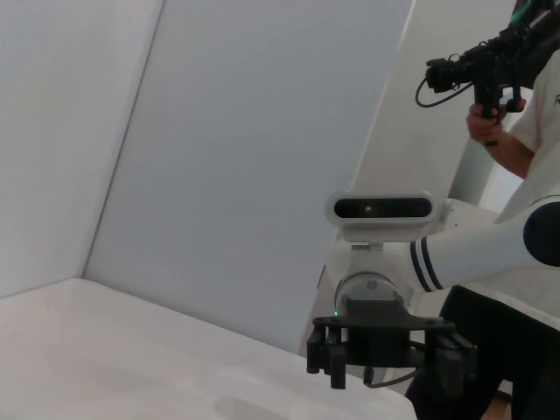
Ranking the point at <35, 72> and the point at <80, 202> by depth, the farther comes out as the point at <80, 202>.
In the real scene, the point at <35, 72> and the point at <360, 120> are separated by forty-eight centimetres, point to point.
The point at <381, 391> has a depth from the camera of eighty-five centimetres.
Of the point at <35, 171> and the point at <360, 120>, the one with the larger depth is the point at <360, 120>.
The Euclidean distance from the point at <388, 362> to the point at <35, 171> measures fifty-one centimetres.
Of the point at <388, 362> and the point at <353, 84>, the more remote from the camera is the point at <353, 84>.
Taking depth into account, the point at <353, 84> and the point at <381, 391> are forty-nine centimetres apart.
